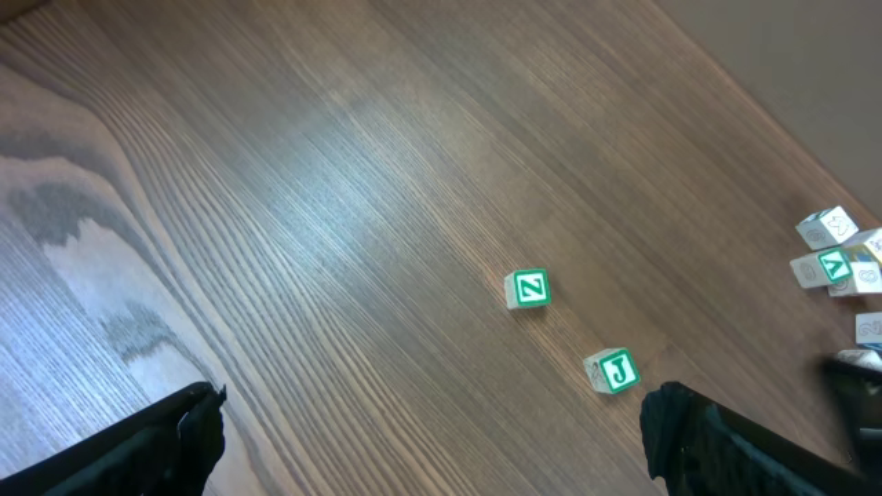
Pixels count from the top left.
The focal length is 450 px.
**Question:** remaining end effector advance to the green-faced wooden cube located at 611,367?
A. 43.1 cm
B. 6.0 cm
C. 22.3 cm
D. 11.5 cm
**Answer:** C.

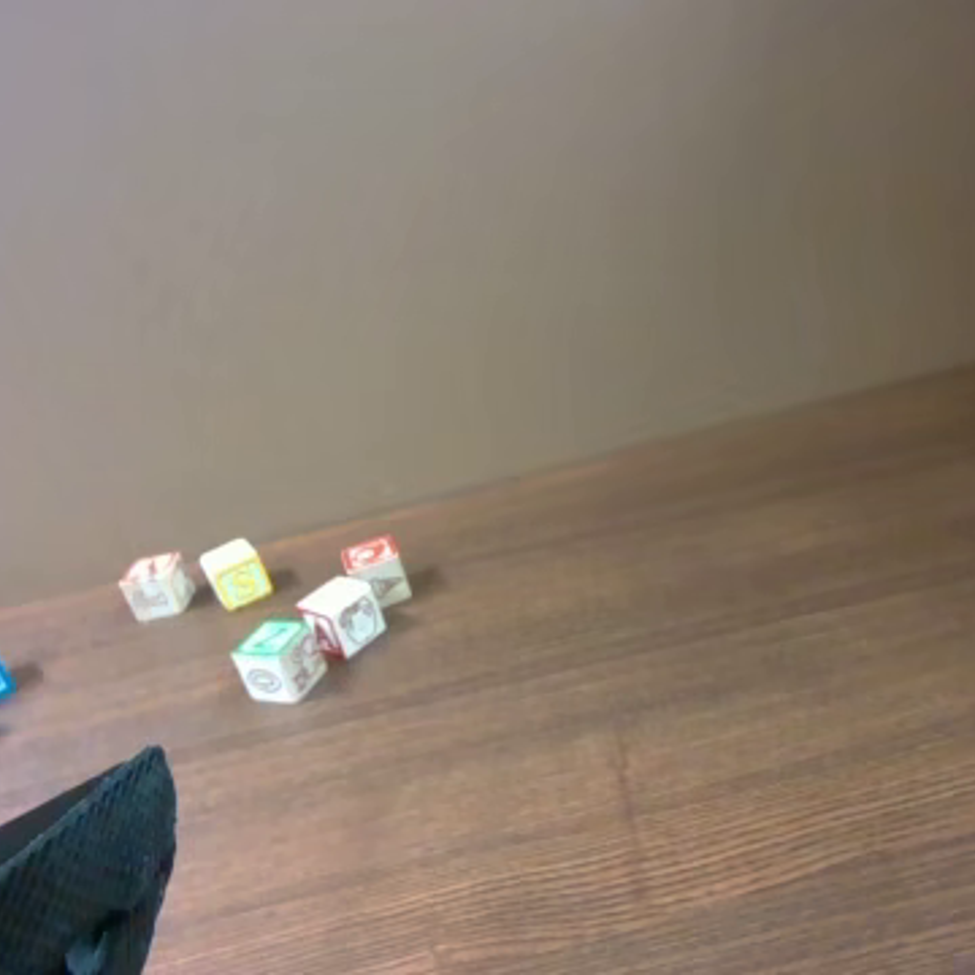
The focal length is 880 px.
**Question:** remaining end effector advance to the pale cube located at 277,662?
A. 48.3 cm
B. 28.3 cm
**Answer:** B.

